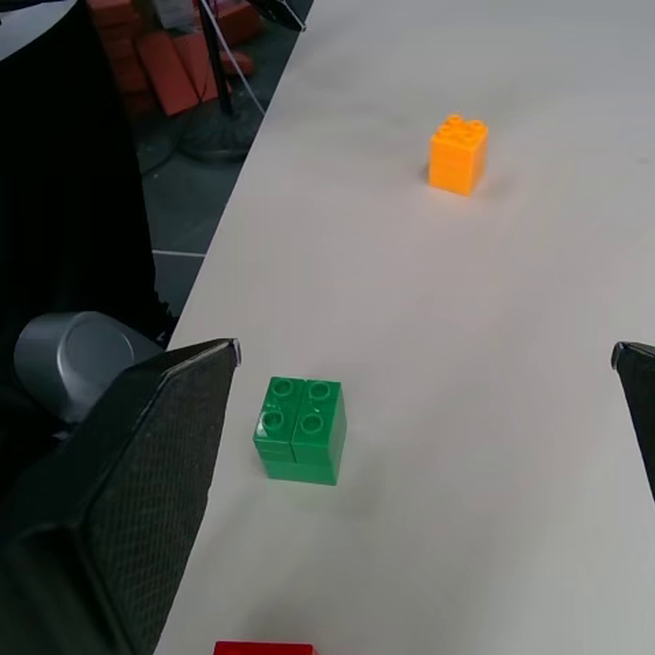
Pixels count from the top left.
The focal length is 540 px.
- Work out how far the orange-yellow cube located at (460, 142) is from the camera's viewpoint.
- I'd estimate 34.5 cm.
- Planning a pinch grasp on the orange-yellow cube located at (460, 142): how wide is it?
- Approximately 3.8 cm.
